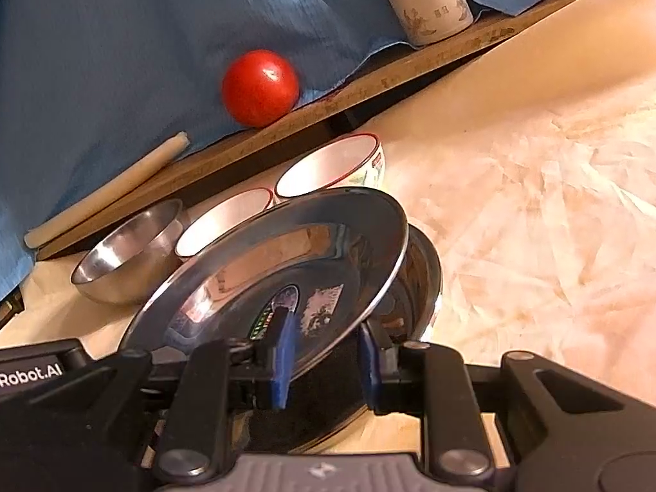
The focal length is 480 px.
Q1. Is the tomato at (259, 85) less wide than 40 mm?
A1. no

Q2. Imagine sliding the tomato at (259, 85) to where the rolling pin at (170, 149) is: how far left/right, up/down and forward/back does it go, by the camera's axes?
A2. 107 mm left, 45 mm down and 81 mm forward

